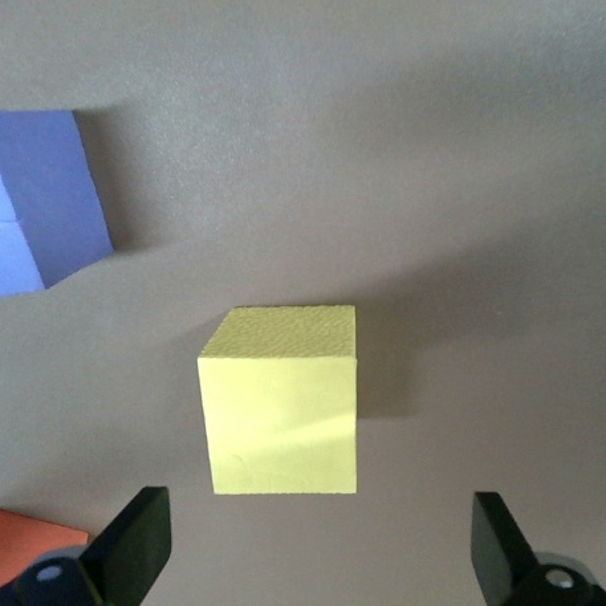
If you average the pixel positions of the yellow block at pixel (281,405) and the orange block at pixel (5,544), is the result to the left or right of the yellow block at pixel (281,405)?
Left

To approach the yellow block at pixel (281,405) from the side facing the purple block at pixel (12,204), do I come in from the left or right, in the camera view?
Left

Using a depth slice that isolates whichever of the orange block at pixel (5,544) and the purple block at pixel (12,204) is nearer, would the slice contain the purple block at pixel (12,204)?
Yes

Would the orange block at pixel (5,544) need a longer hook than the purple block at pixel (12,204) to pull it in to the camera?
Yes

